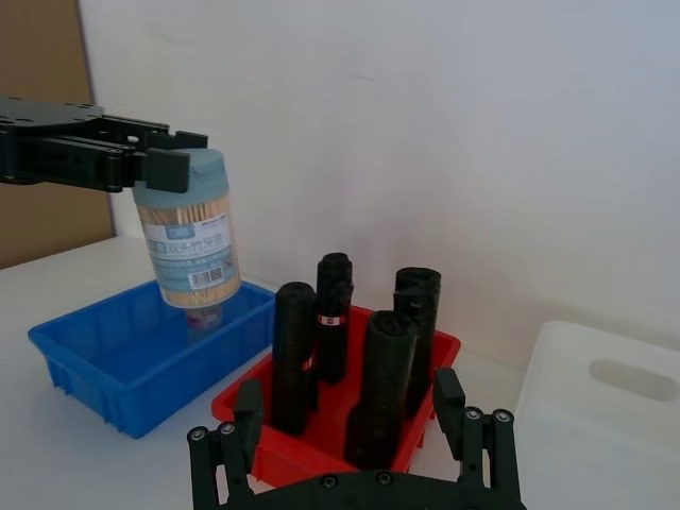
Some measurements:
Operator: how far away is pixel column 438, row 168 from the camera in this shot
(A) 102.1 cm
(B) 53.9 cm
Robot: B
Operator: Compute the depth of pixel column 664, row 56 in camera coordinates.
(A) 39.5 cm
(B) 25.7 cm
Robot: A
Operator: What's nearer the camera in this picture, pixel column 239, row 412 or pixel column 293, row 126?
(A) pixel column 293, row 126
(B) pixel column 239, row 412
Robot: B
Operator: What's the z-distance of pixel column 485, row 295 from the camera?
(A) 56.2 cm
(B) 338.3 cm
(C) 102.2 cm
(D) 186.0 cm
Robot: A
